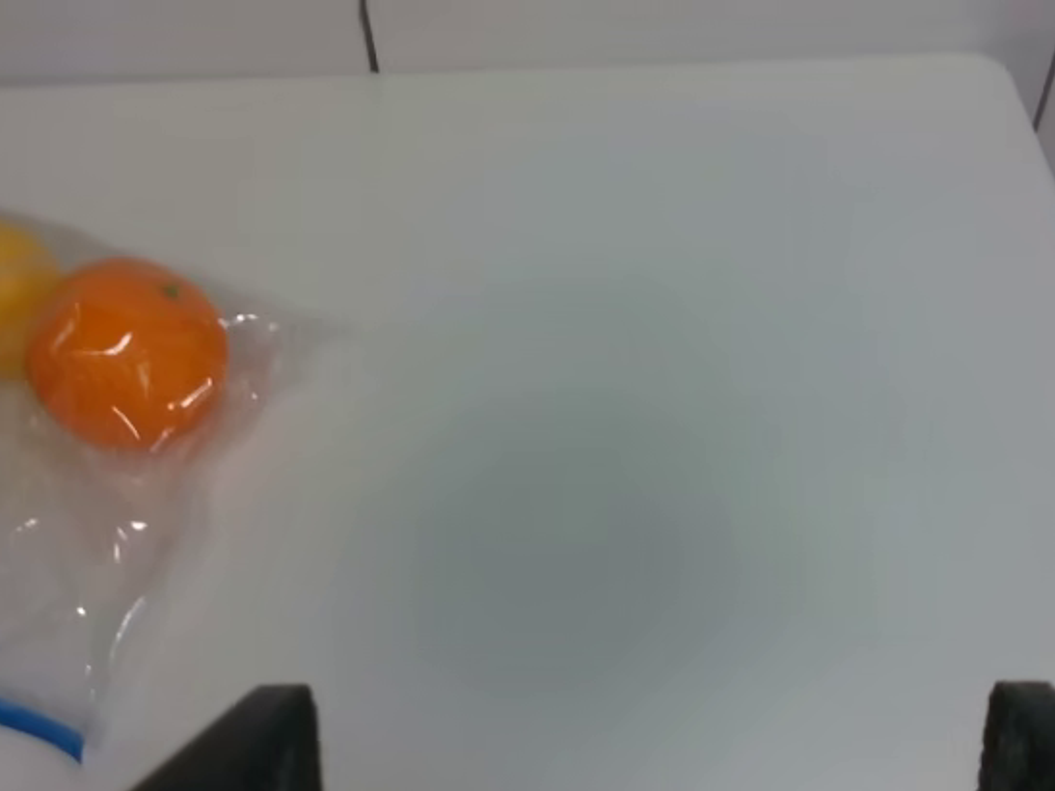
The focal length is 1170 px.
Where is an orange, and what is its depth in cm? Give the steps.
Position in the image: (126, 357)
Opposite edges: (87, 440), (171, 273)
Apparent size = √((171 - 87)² + (440 - 273)²) = 187 px
Real size ≈ 7.6 cm
Depth = focal length × real size / apparent size = 1170 × 7.6 / 187 = 47.6 cm
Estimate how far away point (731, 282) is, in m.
0.58
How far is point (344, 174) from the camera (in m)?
0.62
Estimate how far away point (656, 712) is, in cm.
43.7
